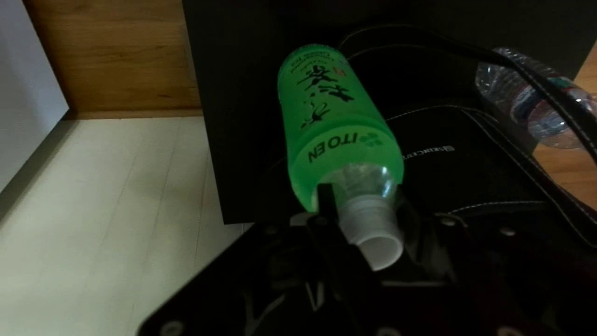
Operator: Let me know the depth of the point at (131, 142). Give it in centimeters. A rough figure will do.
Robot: Somewhere near 84 centimeters.
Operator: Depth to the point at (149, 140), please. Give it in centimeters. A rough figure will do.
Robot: It's 85 centimeters away.
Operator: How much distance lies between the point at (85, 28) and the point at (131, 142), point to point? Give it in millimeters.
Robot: Roughly 274 millimeters in a straight line.
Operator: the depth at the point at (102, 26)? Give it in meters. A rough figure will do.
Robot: I'd estimate 0.78 meters.
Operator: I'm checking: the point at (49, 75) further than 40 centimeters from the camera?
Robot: yes
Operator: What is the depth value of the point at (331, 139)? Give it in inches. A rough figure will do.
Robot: The depth is 7 inches.
